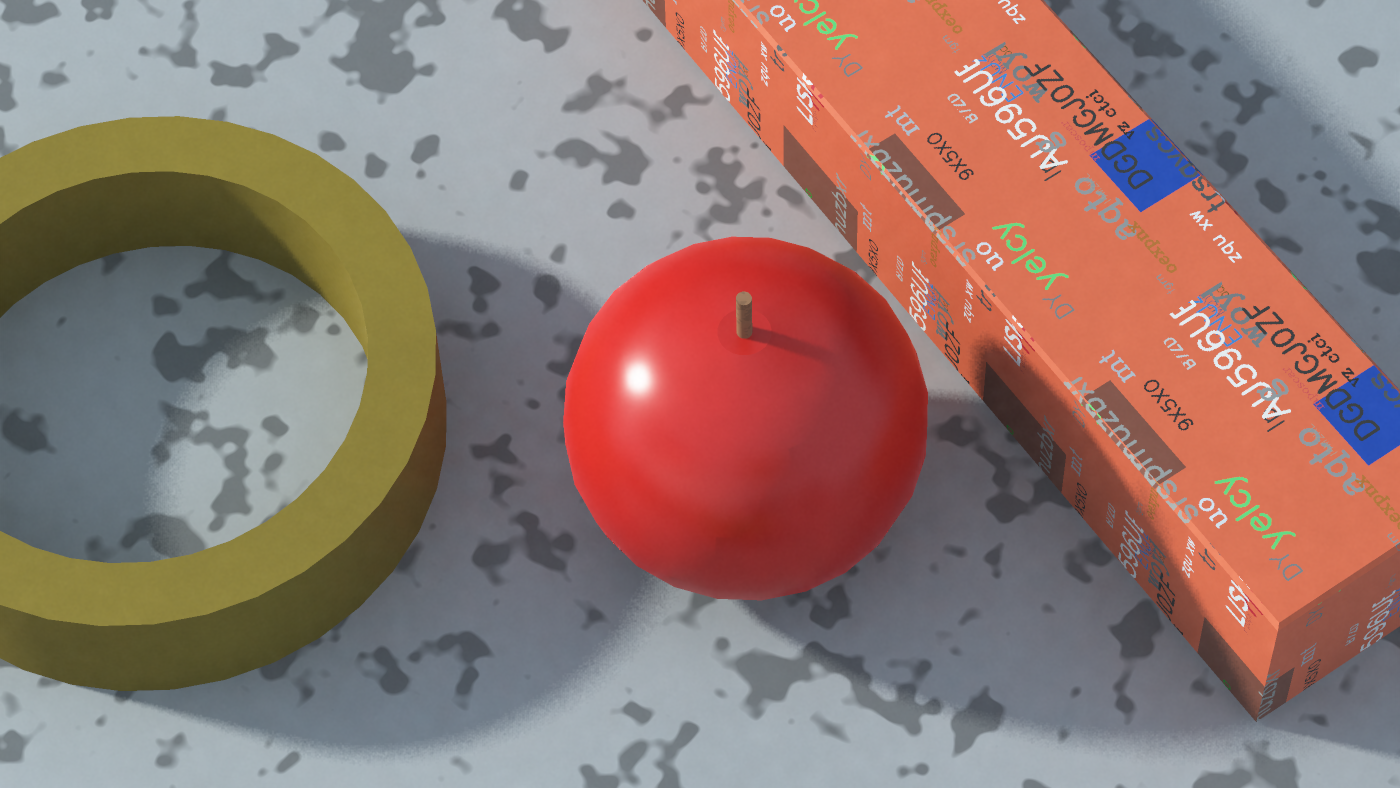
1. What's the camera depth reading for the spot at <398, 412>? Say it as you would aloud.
Sixty-six centimetres.
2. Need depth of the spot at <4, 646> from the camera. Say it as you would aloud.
Sixty-six centimetres.
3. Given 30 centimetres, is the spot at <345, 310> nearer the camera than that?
Nope.
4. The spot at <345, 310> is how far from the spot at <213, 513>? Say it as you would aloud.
Four centimetres.
